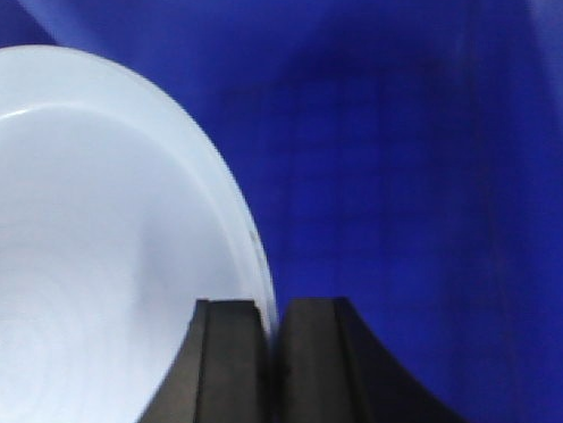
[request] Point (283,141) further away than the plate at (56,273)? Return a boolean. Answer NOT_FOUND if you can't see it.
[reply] true
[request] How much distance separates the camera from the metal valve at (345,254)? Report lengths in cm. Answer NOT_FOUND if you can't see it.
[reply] NOT_FOUND
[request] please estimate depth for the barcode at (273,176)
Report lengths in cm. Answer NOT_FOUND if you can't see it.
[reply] NOT_FOUND
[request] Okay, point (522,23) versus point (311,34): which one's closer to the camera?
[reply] point (522,23)
